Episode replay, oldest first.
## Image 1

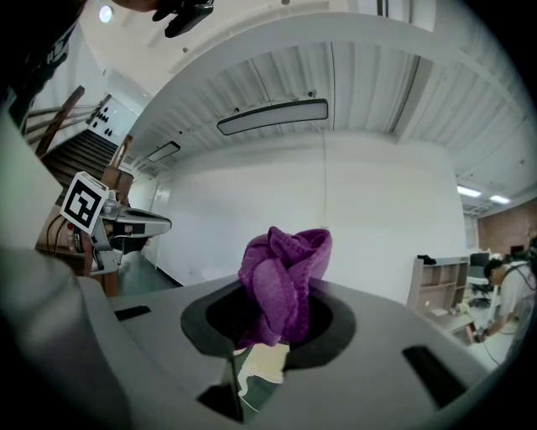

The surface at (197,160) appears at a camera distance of 2.3m.
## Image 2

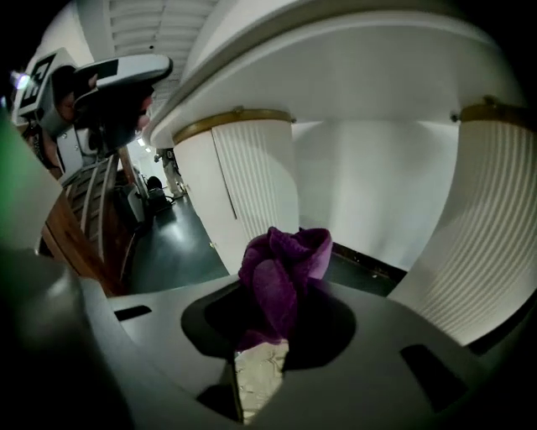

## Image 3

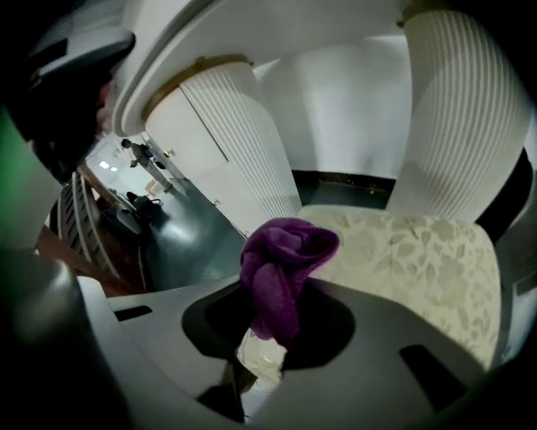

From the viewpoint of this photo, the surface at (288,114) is 0.6m away.
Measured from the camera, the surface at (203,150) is 0.3m away.
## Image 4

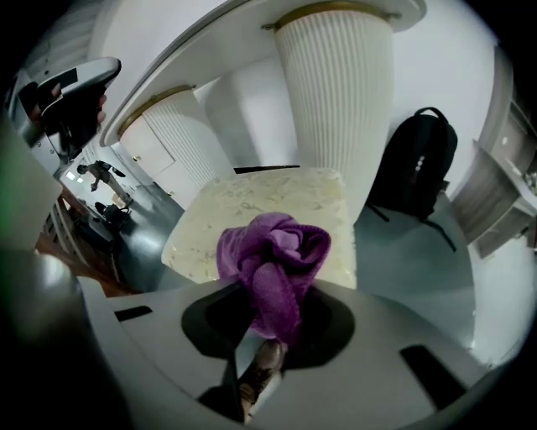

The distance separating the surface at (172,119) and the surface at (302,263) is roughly 0.6m.
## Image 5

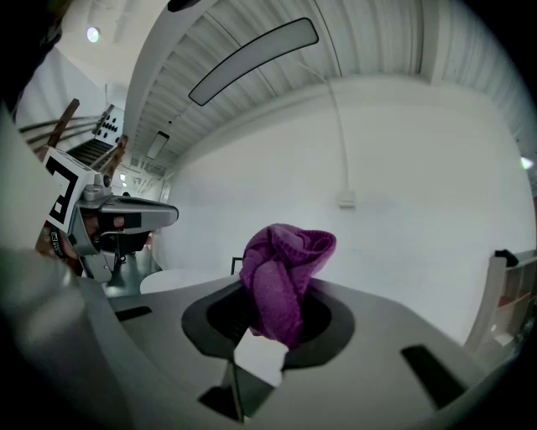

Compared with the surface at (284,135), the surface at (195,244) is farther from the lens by 0.4m.
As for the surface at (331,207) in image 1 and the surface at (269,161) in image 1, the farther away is the surface at (269,161) in image 1.
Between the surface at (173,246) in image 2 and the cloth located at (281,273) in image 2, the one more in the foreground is the cloth located at (281,273) in image 2.
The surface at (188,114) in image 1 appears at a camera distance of 1.4m.
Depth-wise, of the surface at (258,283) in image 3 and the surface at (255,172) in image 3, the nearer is the surface at (258,283) in image 3.
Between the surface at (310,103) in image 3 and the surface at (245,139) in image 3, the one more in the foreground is the surface at (245,139) in image 3.
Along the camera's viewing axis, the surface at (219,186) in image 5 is 1.2m out.
